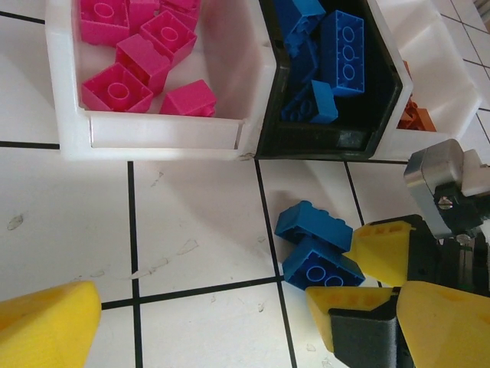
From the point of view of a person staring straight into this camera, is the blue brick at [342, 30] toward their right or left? left
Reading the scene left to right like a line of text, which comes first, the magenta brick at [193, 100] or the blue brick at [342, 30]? the magenta brick
